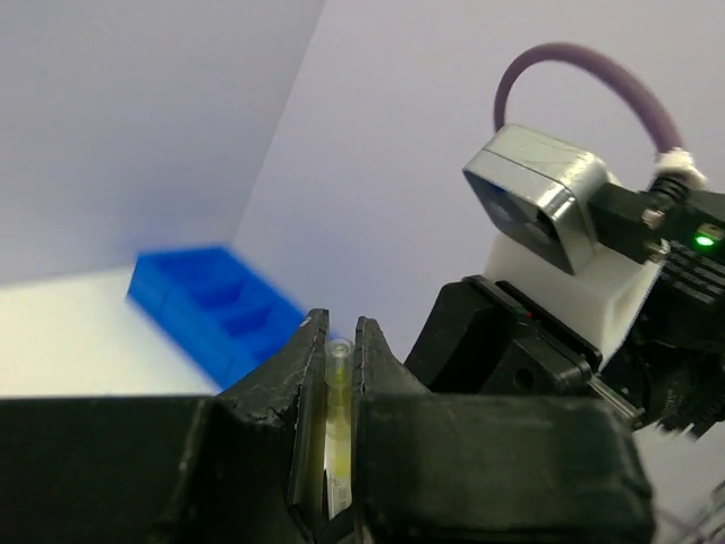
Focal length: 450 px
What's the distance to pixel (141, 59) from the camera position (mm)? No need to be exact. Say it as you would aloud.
Six hundred nineteen millimetres.
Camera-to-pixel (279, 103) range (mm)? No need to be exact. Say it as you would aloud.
Eight hundred eighty-six millimetres.
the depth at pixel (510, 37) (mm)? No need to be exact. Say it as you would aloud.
Six hundred ninety-one millimetres.
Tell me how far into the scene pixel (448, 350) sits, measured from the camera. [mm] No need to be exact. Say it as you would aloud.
One hundred sixty-three millimetres.
